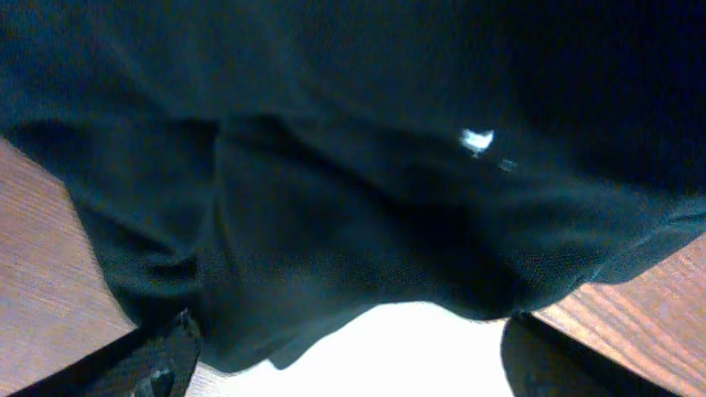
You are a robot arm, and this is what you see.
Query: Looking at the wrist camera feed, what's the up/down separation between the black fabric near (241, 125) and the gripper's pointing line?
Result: Go 49 mm up.
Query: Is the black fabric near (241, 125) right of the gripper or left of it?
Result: Confirmed: left.
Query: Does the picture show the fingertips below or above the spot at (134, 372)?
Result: In the picture, the fingertips are above the spot at (134, 372).
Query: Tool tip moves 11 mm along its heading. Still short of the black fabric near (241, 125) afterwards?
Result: yes
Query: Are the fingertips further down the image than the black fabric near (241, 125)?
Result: Yes.
